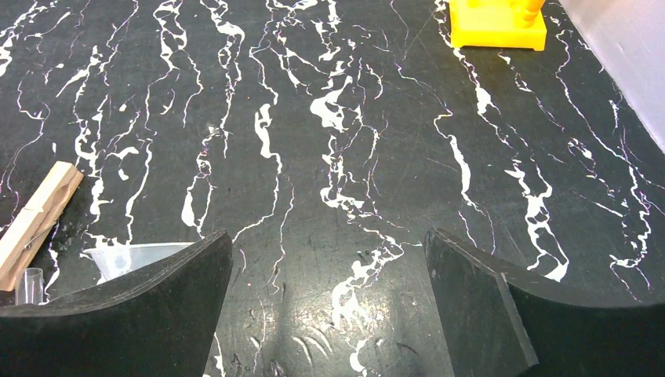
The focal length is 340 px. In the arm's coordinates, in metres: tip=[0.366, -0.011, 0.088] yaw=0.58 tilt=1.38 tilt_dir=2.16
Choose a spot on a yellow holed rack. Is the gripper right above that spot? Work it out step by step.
Yellow holed rack: at (492, 23)
Spot straight below the gripper: (325, 277)
Gap right in the image ≈ 0.148 m
Gap up in the image ≈ 0.211 m
Image right, in the arm's axes = (cos(yaw), sin(yaw)) = (cos(0.58), sin(0.58)) = (0.836, 0.548)
Image up, in the arm's axes = (-sin(yaw), cos(yaw)) = (-0.548, 0.836)
Move = gap right · image right + gap up · image up = 0.148 · (0.836, 0.548) + 0.211 · (-0.548, 0.836) = (0.008, 0.258) m
Goal = tip + move = (0.366, -0.011) + (0.008, 0.258) = (0.374, 0.247) m
Distance to move = √(0.008² + 0.258²) = 0.258 m
Lined up (within 0.02 m)? 0.258 ≥ 0.02, so no
